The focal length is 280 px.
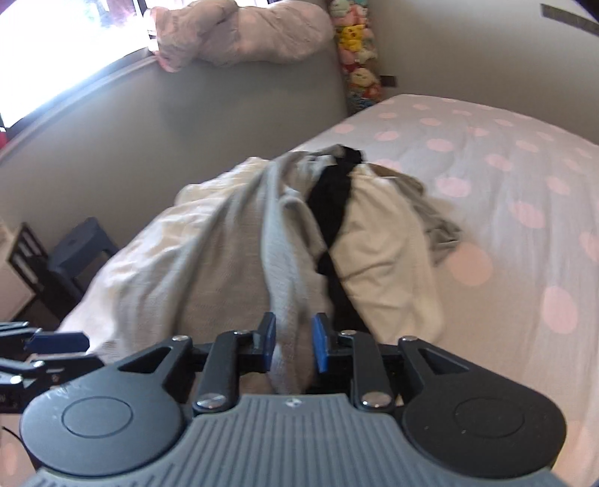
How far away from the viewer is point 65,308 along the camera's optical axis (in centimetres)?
71.5

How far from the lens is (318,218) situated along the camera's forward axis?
11.68 inches

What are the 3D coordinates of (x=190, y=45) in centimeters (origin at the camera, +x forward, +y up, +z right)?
(75.8, 75.3, -37.8)

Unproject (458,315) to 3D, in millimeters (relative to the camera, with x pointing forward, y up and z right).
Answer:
(278, -70, 186)

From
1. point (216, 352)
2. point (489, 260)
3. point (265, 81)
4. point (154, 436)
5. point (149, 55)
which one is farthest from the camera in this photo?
point (265, 81)

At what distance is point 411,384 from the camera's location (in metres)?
0.065

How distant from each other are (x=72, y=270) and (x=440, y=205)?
1.029 metres

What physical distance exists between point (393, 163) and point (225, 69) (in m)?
1.026

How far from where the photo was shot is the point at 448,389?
0.054m

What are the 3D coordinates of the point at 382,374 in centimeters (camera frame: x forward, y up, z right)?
(6.8, -3.2, 2.3)

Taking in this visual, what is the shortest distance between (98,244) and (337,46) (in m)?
1.768

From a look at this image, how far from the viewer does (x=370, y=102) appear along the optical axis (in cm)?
164.6

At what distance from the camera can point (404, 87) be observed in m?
1.571

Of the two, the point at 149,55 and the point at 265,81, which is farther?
the point at 265,81

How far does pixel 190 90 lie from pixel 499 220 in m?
1.231

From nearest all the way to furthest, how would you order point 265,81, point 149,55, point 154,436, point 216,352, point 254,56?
point 154,436 < point 216,352 < point 149,55 < point 254,56 < point 265,81

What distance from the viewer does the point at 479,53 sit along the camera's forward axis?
1048 millimetres

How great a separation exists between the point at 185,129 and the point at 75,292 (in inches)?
32.01

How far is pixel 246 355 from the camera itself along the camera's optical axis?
8.3 centimetres

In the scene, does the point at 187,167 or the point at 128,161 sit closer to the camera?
the point at 128,161

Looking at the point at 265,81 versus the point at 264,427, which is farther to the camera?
the point at 265,81

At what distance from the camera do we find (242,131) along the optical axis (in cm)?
131.2

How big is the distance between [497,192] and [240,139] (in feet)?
3.992
